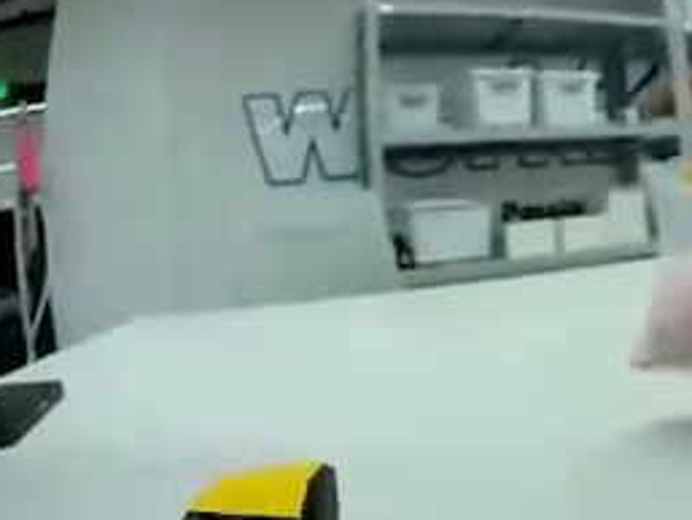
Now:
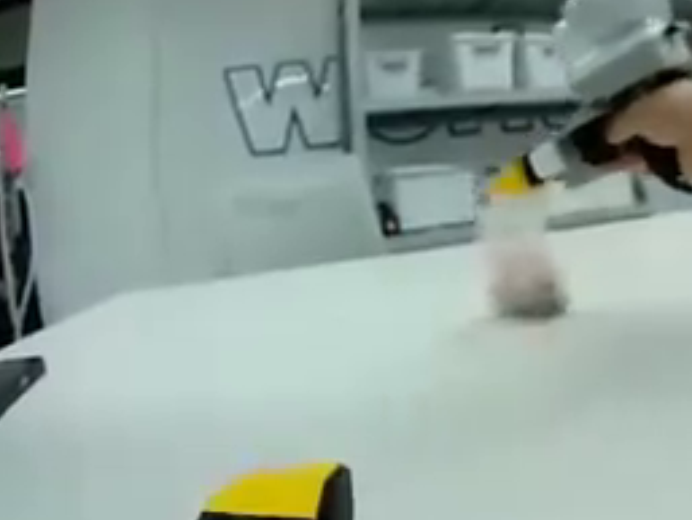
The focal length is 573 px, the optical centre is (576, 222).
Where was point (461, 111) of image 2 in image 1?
[479, 147]
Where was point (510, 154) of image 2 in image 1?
[526, 190]
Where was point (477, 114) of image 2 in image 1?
[495, 149]
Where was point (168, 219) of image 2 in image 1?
[183, 245]
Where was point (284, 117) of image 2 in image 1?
[302, 147]
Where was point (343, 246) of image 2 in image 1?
[358, 279]
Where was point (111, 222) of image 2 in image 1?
[127, 245]
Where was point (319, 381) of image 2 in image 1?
[334, 412]
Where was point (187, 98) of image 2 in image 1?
[205, 126]
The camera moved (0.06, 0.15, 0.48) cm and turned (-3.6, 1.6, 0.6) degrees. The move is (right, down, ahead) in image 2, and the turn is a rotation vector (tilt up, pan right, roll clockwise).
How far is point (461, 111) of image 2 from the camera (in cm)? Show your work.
Same point in image 1: (479, 147)
Lens distortion: small
Corrected for the turn = (479, 147) rotated by (3.6, -1.6, -0.6) degrees = (460, 111)
Shift in x = 460 − 461 = -1 px, too small to triangulate
Depth by eye ≈ 300.0 cm
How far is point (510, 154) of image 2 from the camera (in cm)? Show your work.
Same point in image 1: (526, 190)
Lens distortion: small
Corrected for the turn = (526, 190) rotated by (3.6, -1.6, -0.6) degrees = (509, 154)
Shift in x = 509 − 510 = -1 px, too small to triangulate
Depth by eye ≈ 317.0 cm
